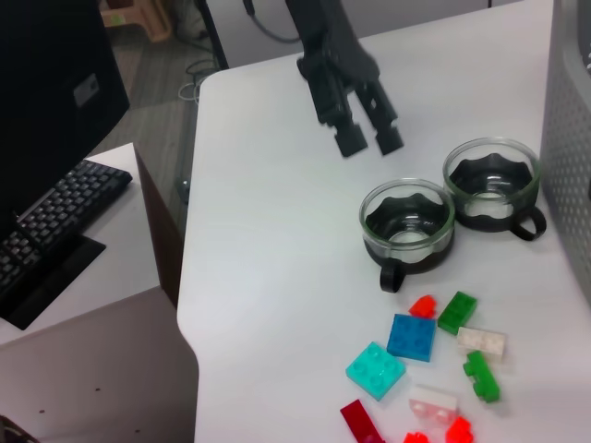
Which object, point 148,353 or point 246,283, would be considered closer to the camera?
point 246,283

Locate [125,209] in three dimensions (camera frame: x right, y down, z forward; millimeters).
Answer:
(-282, -24, 900)

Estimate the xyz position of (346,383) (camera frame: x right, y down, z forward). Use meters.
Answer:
(0.033, 0.116, 0.410)

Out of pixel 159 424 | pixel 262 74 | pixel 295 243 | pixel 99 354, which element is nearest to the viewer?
pixel 295 243

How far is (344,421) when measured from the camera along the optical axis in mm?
392

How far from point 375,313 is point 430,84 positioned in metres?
0.298

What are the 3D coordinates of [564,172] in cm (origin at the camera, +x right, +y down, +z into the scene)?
(18.8, -3.8, 40.4)

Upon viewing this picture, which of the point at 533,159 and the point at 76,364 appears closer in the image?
the point at 533,159

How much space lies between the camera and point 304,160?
58.5 cm

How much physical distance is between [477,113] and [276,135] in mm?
213

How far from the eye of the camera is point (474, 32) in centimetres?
66.8

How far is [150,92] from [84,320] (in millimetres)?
1454

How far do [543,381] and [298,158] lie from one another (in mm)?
319

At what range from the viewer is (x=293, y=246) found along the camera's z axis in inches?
20.03

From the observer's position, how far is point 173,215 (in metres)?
1.605

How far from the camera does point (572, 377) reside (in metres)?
0.377

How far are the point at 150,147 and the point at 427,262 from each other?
1546 millimetres

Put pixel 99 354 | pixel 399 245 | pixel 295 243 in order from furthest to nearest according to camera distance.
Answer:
pixel 99 354 → pixel 295 243 → pixel 399 245

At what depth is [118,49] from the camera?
2.360m

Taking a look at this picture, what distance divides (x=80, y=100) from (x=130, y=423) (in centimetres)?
56.0

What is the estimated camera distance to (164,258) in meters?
0.882

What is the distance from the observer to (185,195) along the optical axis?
5.369ft
